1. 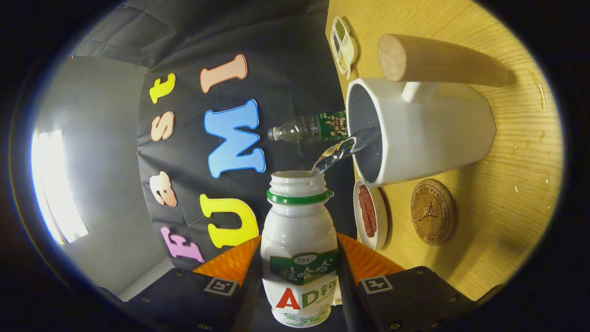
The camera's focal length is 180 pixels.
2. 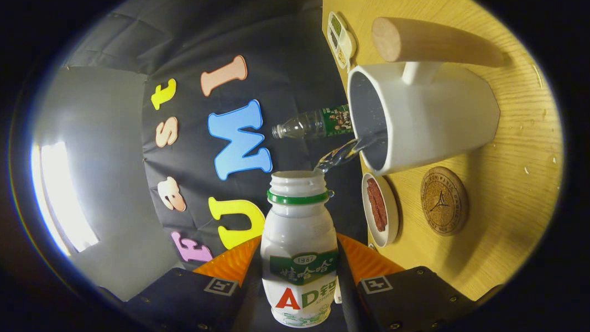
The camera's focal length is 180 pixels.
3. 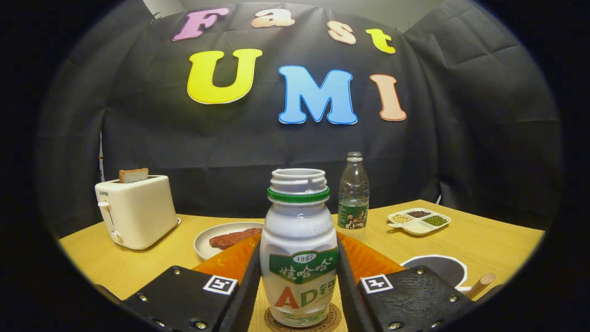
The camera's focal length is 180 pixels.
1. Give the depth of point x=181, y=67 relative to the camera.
57.0 centimetres
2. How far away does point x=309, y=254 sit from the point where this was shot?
9.6 centimetres
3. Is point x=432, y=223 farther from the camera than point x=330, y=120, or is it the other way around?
point x=330, y=120
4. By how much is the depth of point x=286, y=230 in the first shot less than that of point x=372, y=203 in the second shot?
26.9 centimetres
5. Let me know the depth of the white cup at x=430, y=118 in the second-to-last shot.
6.4 centimetres
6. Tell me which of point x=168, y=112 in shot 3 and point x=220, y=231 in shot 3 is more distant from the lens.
point x=168, y=112 in shot 3
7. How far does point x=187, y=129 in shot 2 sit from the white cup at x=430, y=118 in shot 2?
110.7 centimetres
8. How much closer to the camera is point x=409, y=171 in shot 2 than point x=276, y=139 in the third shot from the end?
15.5 centimetres
